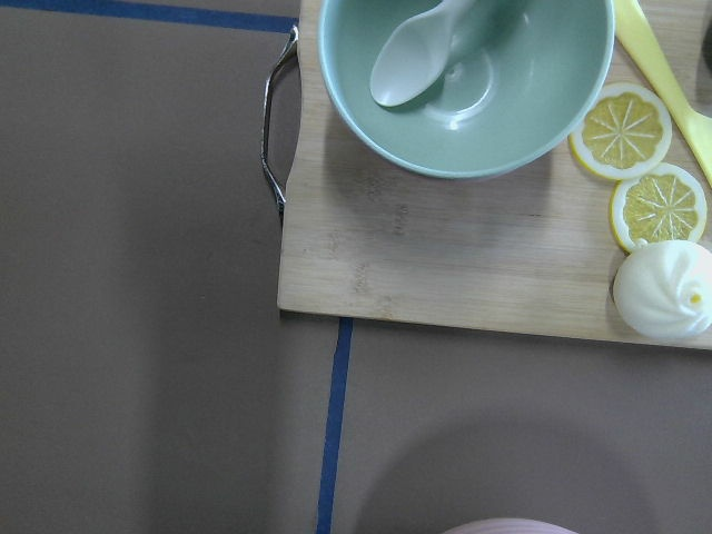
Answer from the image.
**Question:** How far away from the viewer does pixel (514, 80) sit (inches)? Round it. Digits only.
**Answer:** 11

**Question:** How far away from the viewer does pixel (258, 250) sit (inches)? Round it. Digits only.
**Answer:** 13

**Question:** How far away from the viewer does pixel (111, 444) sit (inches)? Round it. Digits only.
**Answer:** 13

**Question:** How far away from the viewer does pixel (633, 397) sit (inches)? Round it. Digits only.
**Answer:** 13

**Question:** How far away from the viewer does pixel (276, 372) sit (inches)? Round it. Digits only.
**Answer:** 13

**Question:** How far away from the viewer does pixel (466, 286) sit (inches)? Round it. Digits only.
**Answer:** 13

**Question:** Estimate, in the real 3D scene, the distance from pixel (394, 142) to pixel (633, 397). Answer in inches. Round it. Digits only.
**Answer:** 9

